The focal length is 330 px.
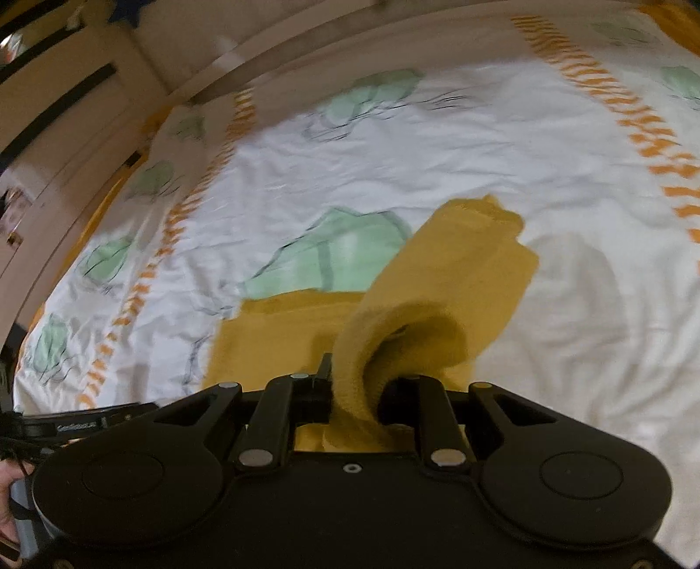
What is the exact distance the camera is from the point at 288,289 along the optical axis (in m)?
0.352

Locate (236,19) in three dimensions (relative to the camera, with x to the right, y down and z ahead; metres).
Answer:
(-0.391, -0.887, 0.749)

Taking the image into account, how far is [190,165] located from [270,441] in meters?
0.892

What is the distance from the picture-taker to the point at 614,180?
0.232 metres

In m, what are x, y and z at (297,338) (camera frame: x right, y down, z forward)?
(-0.054, 0.046, 0.301)

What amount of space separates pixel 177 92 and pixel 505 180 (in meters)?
1.251

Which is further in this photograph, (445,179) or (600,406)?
(445,179)

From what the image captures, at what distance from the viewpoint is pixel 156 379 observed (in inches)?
14.01

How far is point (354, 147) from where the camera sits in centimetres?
48.3

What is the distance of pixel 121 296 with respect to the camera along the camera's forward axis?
564 mm

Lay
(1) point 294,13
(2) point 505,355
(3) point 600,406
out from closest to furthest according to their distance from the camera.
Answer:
(3) point 600,406 < (2) point 505,355 < (1) point 294,13

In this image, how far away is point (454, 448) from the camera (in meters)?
0.060

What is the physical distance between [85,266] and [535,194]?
0.879 m

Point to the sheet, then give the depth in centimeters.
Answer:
(569, 307), 20.4 centimeters

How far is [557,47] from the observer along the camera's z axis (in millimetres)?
418

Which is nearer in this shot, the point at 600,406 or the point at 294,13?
the point at 600,406

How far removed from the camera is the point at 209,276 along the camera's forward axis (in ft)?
1.474

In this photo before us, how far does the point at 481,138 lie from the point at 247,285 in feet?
1.128
